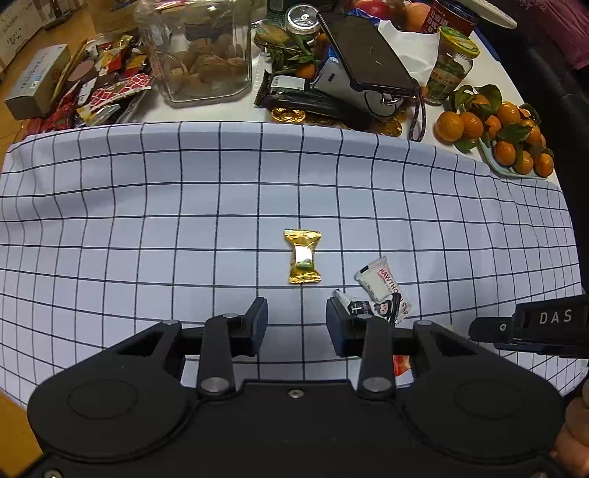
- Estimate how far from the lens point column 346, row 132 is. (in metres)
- 0.271 m
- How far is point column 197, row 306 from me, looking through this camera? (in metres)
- 0.241 m
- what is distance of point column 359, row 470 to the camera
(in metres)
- 0.036 m
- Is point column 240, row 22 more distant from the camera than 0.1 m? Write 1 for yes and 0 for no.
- 1
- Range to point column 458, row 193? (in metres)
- 0.311 m
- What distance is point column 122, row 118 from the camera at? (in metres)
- 0.261 m
